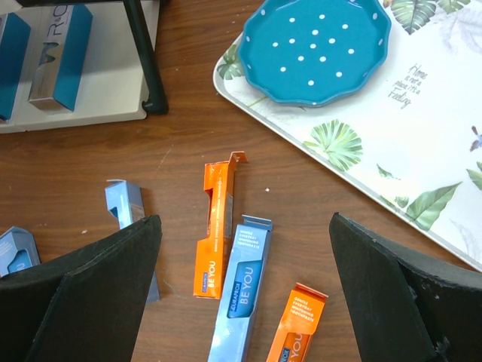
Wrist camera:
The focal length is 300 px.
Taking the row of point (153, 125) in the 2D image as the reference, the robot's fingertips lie below it.
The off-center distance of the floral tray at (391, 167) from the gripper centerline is 0.172 m to the right.
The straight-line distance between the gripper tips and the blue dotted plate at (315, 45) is 0.337 m.
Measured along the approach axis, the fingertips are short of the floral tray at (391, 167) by 0.158 m.
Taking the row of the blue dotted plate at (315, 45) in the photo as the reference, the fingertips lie below it.
